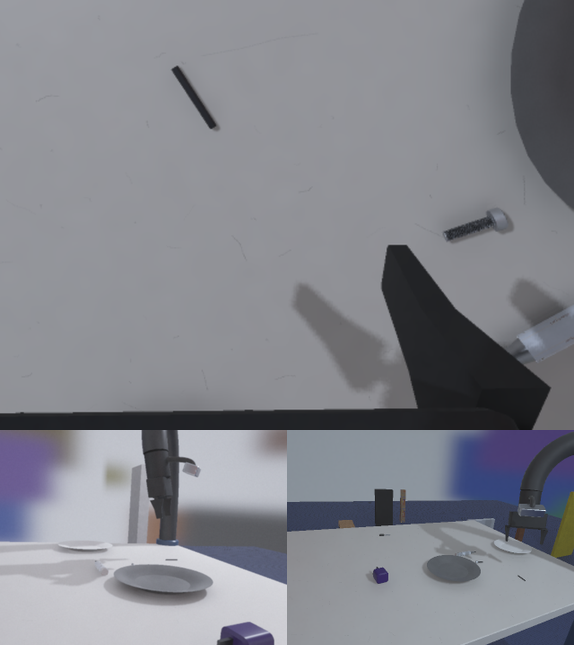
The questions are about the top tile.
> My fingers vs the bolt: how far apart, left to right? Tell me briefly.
Estimate: 137 millimeters right.
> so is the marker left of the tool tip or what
No.
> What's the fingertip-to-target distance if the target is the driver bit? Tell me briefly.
Around 122 millimeters to the driver bit.
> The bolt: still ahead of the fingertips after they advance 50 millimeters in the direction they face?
Yes.
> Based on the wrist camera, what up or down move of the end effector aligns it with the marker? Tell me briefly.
Looks like 115 millimeters down.
